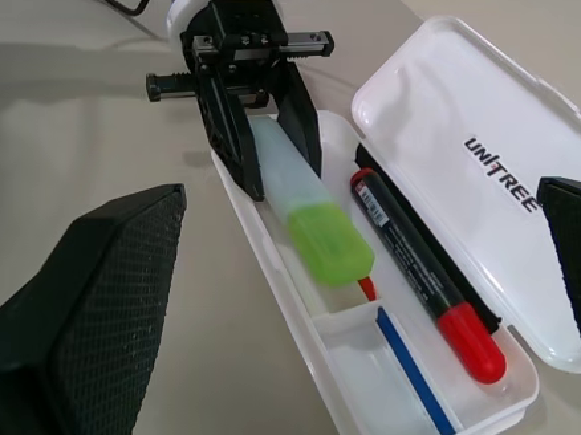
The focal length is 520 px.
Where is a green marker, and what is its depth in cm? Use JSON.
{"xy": [333, 251], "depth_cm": 24.1}
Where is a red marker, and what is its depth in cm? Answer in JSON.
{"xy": [456, 320], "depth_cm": 23.5}
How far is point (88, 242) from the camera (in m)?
0.070
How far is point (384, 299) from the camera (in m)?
0.248
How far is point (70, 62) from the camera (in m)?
0.350
